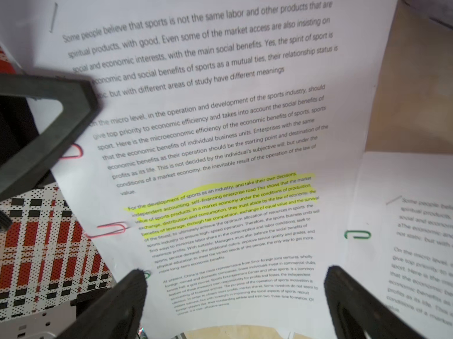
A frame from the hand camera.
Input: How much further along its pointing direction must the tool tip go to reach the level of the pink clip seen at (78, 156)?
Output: about 4.7 cm
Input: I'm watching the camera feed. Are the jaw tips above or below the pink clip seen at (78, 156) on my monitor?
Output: below
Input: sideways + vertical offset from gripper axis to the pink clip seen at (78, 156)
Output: left by 9.5 cm, up by 4.3 cm
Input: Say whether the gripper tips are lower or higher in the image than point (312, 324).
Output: higher
